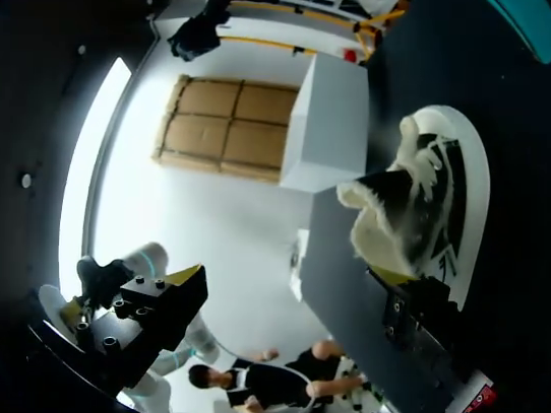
1. I wonder if the surface at (280, 301) is further away from the camera than the surface at (322, 125). Answer yes or no.
Yes
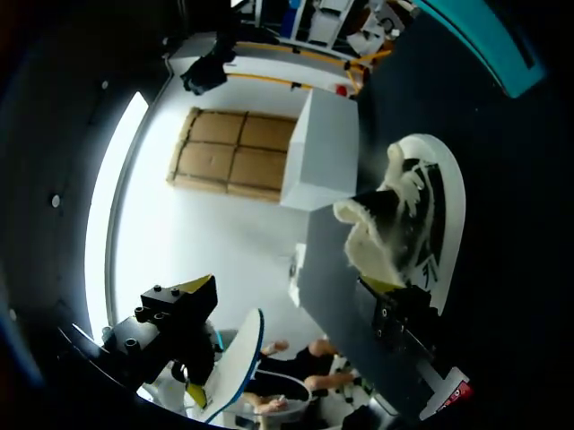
2. I wonder if the surface at (325, 87) is further away from the camera than the surface at (280, 282). Answer yes or no.
Yes
